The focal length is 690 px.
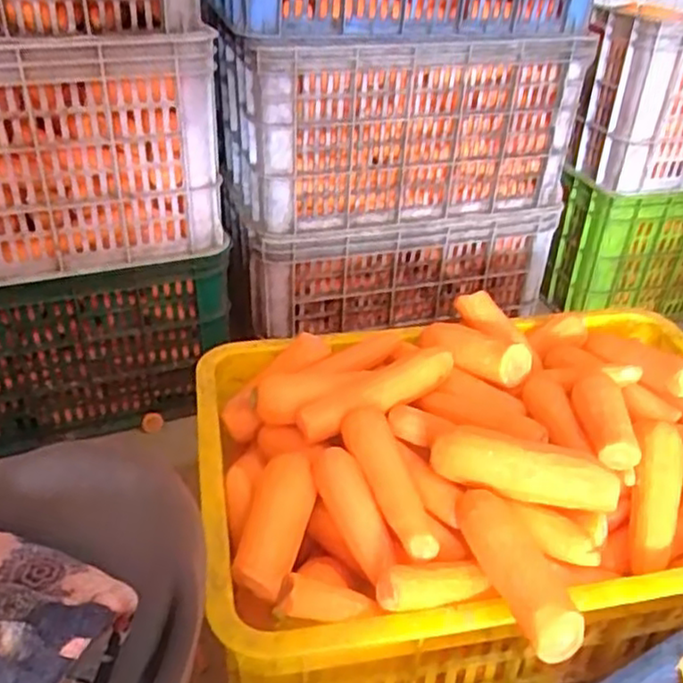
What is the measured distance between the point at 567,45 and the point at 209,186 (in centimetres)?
49.2

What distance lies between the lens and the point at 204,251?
891 millimetres

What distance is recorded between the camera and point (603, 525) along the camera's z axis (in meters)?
0.504

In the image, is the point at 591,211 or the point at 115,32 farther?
the point at 591,211

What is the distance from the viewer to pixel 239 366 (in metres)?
0.706

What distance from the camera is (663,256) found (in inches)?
45.48

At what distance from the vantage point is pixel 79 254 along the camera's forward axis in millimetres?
840

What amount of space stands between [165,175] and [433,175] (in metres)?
0.373

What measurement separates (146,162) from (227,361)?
0.276 meters

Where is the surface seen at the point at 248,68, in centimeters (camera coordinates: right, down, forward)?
(-11.5, -33.9, 85.8)

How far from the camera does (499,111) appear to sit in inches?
37.46

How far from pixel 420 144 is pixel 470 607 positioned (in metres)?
0.653

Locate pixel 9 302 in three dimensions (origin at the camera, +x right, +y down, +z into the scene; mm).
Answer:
(-408, -48, 848)

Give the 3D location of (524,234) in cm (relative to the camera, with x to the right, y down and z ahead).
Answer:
(27.5, -16.1, 103.7)

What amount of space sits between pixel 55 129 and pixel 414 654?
25.06 inches

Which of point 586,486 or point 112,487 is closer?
point 112,487

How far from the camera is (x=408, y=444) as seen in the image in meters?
0.584

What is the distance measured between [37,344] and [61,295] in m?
0.079

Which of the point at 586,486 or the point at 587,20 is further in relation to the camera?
the point at 587,20

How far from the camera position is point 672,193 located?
3.568 feet

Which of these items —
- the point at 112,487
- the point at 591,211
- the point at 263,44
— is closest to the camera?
the point at 112,487

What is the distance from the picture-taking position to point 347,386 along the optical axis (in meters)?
0.590

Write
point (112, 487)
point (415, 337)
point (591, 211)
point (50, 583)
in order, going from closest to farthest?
point (50, 583)
point (112, 487)
point (415, 337)
point (591, 211)
